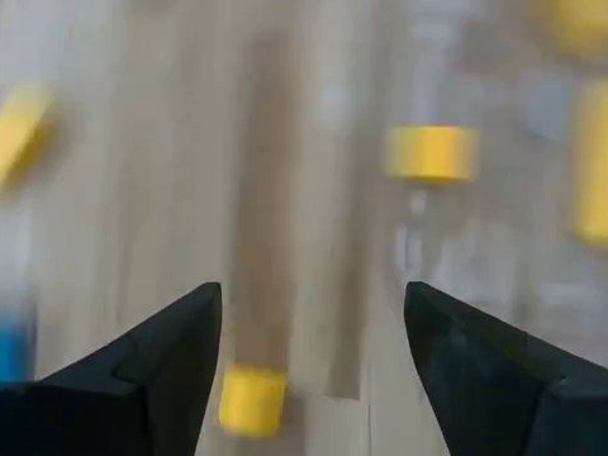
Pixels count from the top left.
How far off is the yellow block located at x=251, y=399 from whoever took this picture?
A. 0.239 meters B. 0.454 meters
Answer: A.
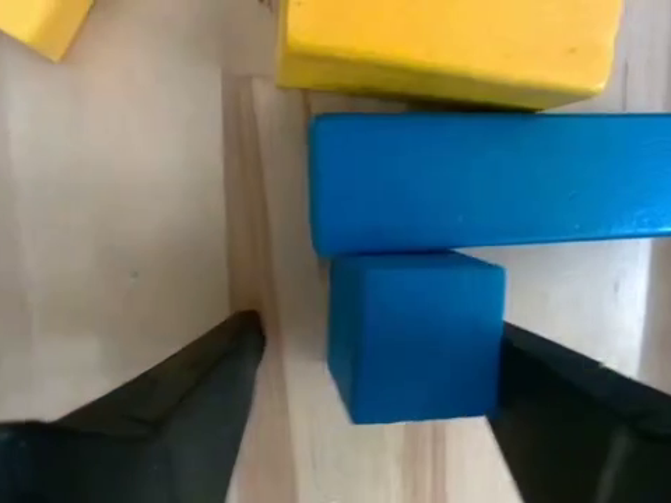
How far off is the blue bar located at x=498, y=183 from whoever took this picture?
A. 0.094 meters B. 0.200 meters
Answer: A.
